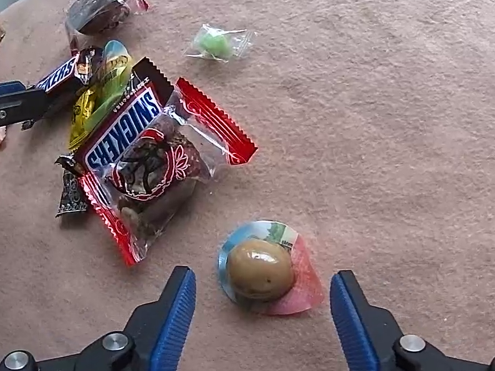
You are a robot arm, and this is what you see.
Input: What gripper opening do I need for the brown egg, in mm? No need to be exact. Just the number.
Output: 27
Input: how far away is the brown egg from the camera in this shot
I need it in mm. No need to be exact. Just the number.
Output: 135
